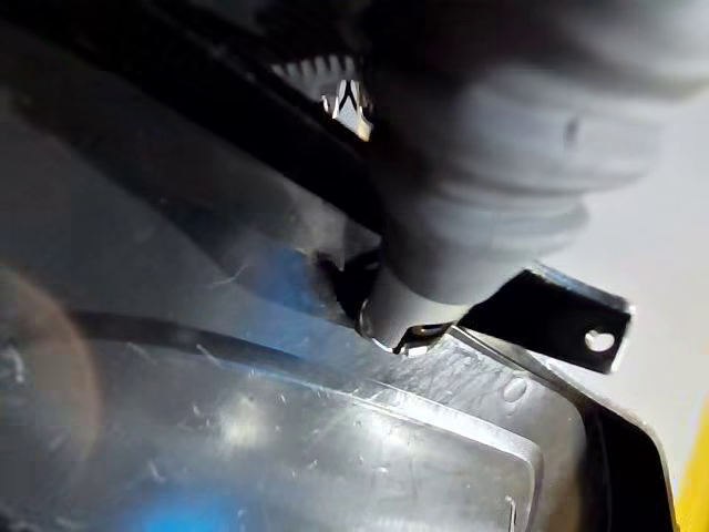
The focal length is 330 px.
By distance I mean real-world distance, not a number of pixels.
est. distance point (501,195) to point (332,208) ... 65 millimeters
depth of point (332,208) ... 114 millimeters
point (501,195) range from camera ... 61 millimeters
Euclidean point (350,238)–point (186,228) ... 52 millimeters
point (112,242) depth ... 101 millimeters
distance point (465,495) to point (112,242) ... 180 millimeters
